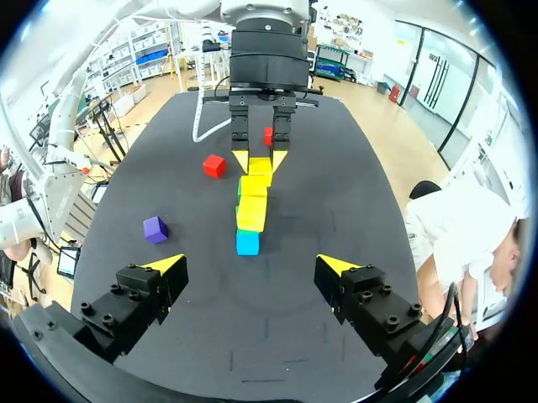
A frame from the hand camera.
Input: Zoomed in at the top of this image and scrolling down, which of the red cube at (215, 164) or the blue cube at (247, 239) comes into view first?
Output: the red cube
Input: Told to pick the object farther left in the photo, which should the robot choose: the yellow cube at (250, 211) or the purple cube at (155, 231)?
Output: the purple cube
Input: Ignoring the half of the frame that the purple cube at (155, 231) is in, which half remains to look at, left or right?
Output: right
